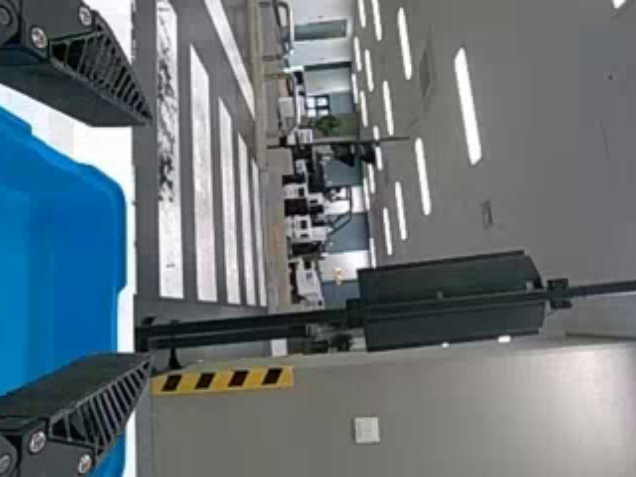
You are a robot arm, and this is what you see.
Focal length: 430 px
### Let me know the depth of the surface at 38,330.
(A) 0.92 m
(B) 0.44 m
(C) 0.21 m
(B)

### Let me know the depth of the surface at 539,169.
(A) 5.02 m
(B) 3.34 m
(B)

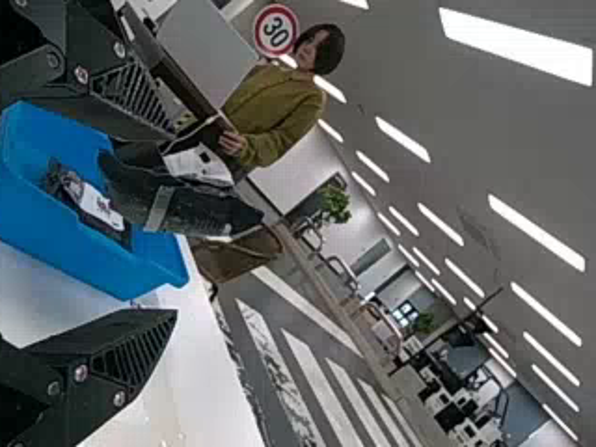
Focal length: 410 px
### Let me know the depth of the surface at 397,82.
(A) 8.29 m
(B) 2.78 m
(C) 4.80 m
(C)

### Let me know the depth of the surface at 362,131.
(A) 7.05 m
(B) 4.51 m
(A)

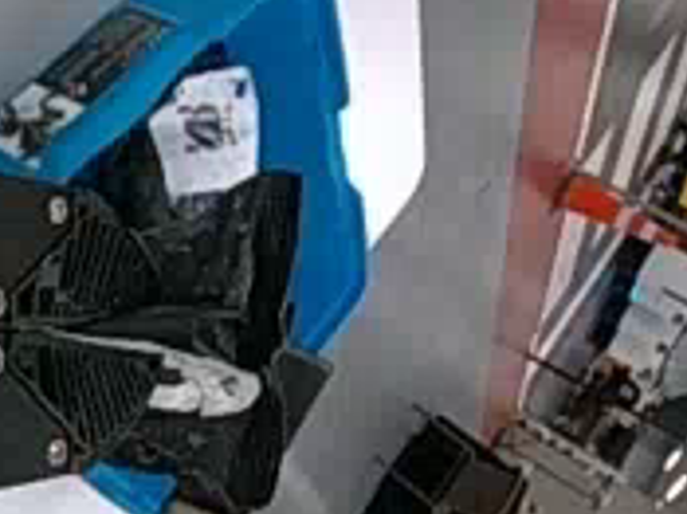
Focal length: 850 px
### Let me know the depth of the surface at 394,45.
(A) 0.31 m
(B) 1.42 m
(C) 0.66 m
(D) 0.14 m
(C)

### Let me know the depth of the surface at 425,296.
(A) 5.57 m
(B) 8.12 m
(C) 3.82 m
(C)

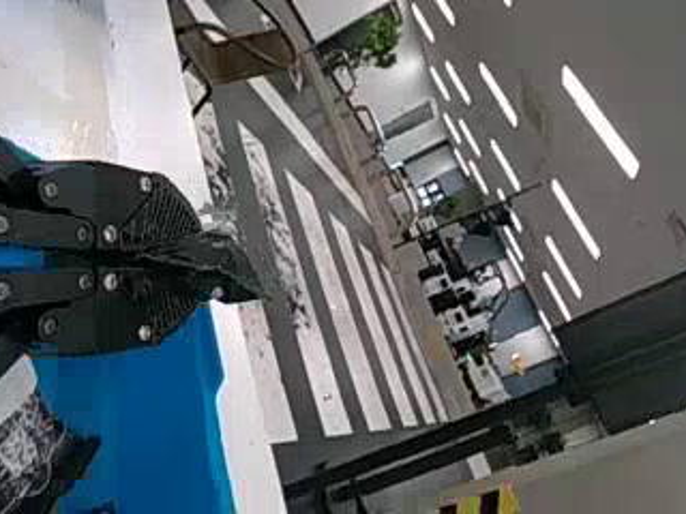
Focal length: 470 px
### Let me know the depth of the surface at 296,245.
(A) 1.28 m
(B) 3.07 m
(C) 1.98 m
(B)

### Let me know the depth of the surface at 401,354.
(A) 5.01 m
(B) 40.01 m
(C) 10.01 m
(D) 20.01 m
(A)

